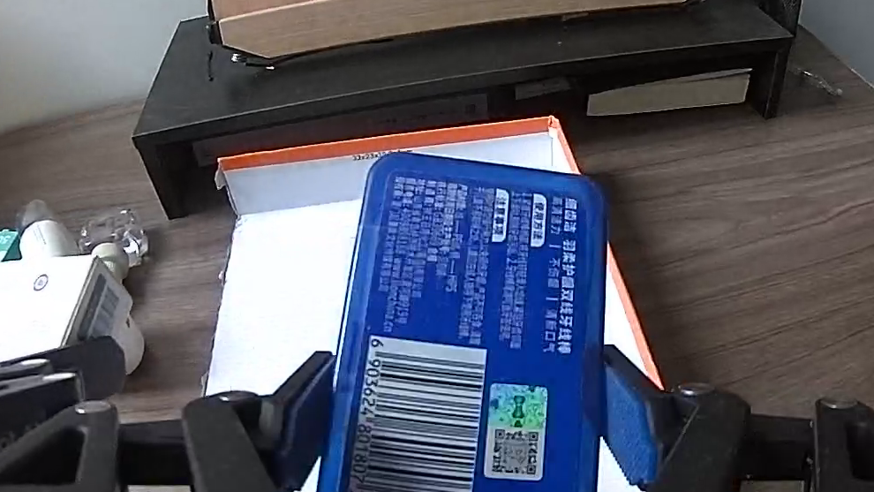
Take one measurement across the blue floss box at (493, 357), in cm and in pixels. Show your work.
Real size: about 5.1 cm
Edge pixels: (340, 338), (601, 372)
Apparent size = sqrt((601 - 340)^2 + (372 - 338)^2) = 263 px
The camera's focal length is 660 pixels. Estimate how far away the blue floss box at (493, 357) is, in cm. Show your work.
Depth = focal length * real size / apparent size = 660 * 5.1 / 263 = 12.8 cm
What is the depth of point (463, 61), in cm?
44.9
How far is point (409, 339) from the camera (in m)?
0.13
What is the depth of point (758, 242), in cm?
40.2
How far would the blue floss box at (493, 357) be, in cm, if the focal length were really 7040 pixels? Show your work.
Depth = focal length * real size / apparent size = 7040 * 5.1 / 263 = 136.5 cm
